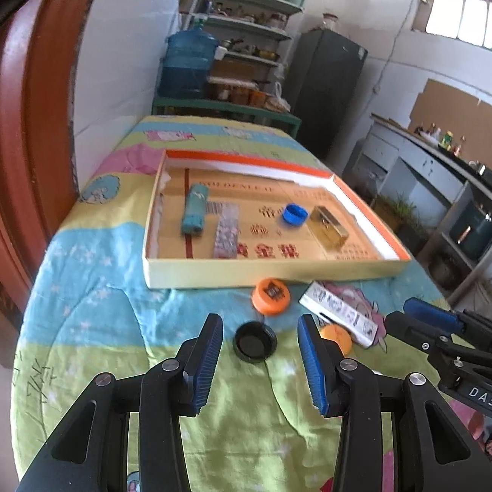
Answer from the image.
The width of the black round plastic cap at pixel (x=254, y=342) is 3.0 cm.
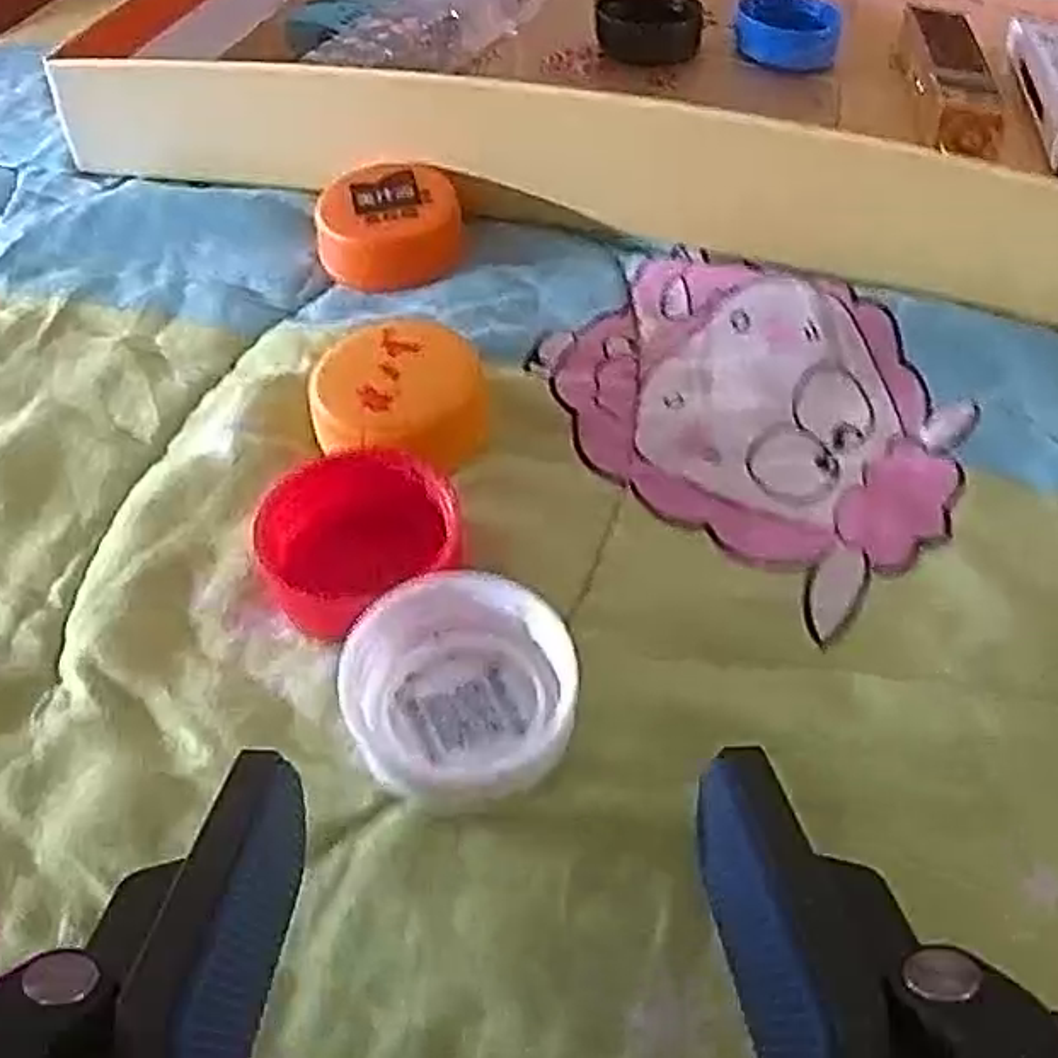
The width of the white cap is 3.1 cm.
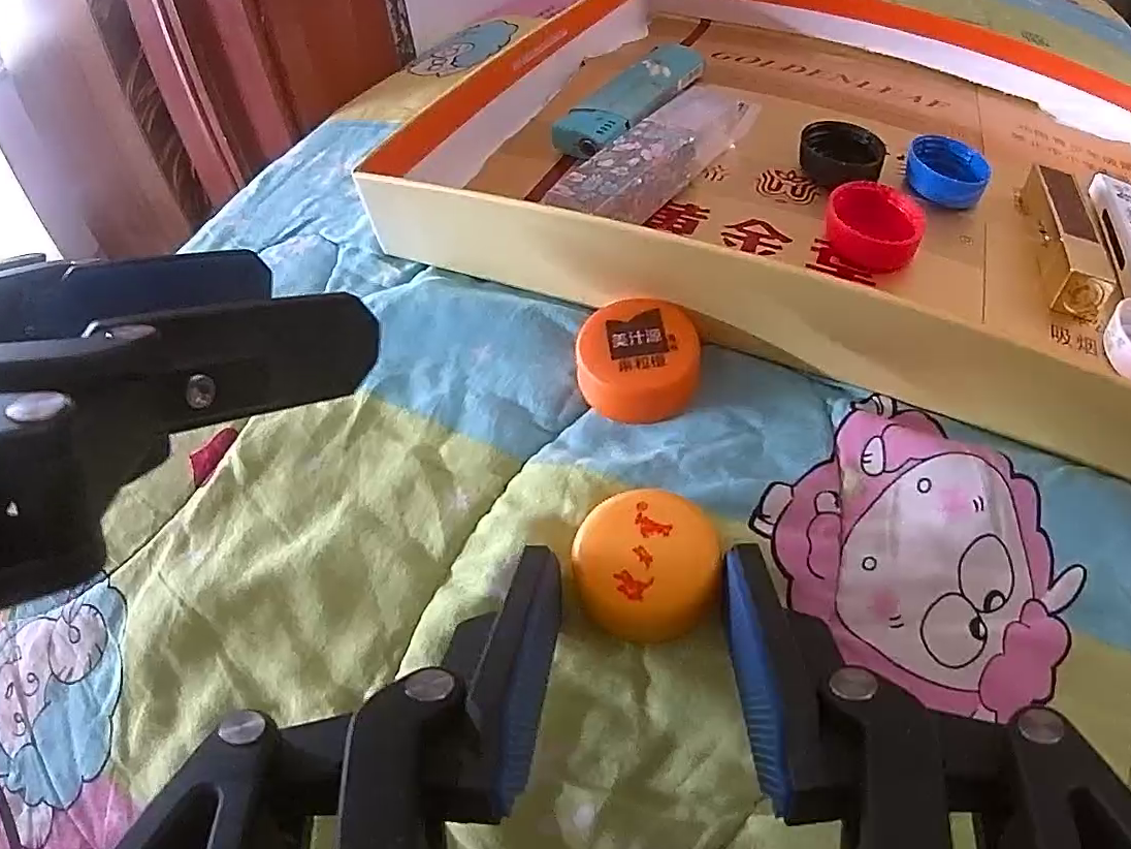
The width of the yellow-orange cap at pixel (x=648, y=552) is 2.8 cm.
